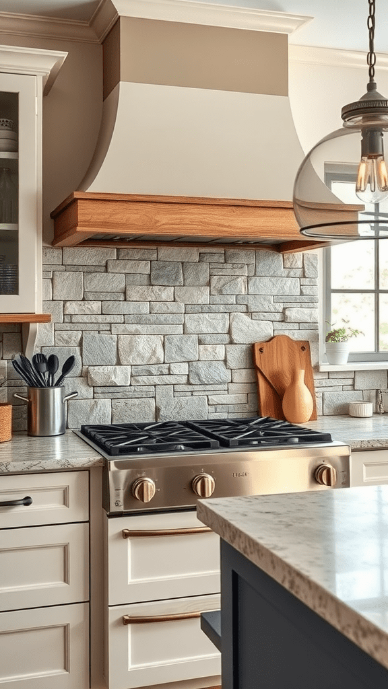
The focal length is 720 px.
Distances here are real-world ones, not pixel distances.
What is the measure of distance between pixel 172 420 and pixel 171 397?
0.10 metres

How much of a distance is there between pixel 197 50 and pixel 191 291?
1.04 meters

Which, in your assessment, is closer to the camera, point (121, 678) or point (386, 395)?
point (121, 678)

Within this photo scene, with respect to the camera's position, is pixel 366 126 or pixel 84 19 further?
pixel 84 19

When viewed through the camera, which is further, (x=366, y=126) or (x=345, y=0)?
(x=345, y=0)

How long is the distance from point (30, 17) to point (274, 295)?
1628 millimetres

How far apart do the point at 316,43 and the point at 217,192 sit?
3.55 ft

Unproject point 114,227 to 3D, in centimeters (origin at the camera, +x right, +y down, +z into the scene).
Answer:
(-30, -44, 269)

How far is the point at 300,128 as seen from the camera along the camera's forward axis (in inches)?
138

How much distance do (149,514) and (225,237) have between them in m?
1.17

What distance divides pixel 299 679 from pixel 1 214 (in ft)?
7.11

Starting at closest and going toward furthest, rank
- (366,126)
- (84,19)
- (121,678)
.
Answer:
1. (366,126)
2. (121,678)
3. (84,19)

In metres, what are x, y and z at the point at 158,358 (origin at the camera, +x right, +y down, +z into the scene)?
(-0.16, 0.07, 3.25)

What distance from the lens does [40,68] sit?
2.80m

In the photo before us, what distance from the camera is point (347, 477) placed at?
2727 millimetres

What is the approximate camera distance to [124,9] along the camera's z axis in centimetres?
291

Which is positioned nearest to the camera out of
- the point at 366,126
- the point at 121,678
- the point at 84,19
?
the point at 366,126

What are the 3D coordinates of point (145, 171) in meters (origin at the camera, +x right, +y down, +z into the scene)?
(-0.19, -0.69, 2.86)

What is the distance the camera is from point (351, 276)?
3.67 meters

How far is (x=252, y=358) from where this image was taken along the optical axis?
3379 millimetres

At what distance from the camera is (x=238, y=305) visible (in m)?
3.37

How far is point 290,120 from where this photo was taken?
3.12m

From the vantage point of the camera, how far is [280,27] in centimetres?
313
